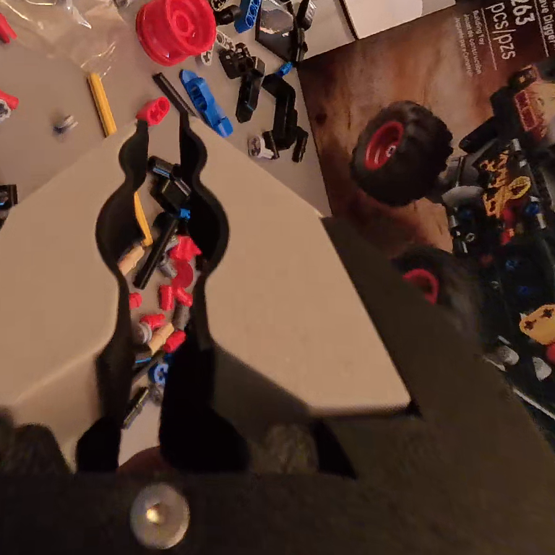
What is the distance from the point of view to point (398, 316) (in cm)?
8.5

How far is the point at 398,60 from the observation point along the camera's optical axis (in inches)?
10.54

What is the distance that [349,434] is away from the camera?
0.069m

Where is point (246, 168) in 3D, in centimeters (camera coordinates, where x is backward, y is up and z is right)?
(-10.7, 2.4, -0.7)

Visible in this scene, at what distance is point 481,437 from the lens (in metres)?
0.073

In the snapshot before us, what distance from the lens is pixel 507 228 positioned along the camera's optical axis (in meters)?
0.274

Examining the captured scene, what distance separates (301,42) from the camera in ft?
0.951

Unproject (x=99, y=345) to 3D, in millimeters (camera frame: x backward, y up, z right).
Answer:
(-70, -9, -25)

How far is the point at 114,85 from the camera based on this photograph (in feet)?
0.610

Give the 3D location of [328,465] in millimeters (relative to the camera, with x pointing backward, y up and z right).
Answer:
(-70, -22, 5)

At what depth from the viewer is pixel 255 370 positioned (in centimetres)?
7.2

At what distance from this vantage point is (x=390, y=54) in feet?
0.881
